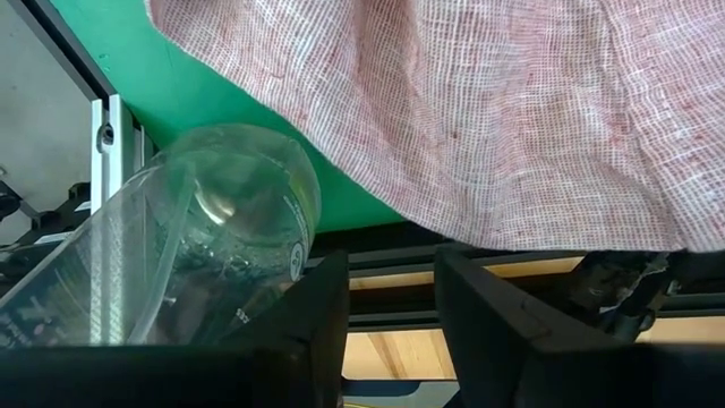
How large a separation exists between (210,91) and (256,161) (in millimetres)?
38

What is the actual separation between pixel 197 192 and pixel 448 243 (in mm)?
117

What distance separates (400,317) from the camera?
0.689 ft

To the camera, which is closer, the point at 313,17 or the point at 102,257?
the point at 313,17

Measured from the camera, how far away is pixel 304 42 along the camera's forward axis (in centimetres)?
8.7

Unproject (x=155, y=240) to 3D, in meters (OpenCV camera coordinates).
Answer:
(-0.080, 0.014, 0.144)

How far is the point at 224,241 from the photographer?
0.493ft

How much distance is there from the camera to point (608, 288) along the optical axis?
0.137 m

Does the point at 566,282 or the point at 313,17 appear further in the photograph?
the point at 566,282

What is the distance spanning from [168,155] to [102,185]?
1.39 inches

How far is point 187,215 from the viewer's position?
0.499ft

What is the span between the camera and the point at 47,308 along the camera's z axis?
0.117 metres

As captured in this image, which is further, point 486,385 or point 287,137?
point 287,137

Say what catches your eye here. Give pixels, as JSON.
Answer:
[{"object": "clear plastic bottle", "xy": [171, 261]}]

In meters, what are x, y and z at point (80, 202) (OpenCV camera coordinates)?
(-0.256, -0.003, 0.336)

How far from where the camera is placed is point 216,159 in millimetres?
162

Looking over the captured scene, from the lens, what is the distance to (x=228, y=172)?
6.34 inches
